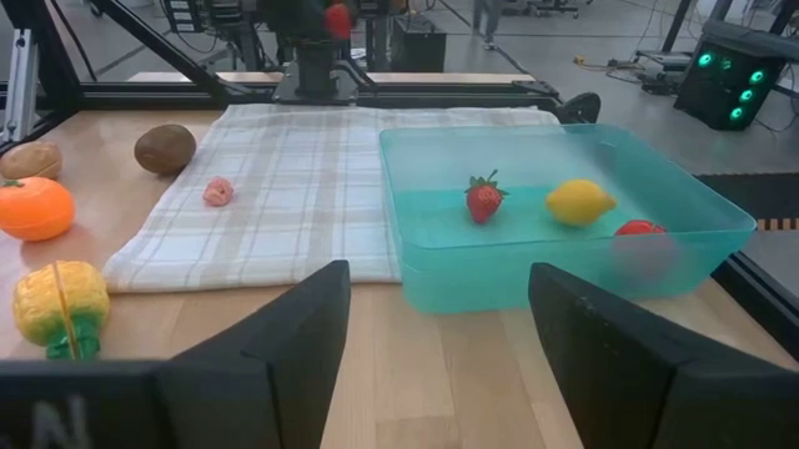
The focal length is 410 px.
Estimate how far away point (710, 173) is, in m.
2.260
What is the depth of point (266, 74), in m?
0.714
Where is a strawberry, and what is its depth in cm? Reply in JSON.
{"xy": [483, 195], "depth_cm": 37.6}
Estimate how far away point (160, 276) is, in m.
0.314
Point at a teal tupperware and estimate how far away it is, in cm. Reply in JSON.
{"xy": [467, 260], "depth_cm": 26.0}
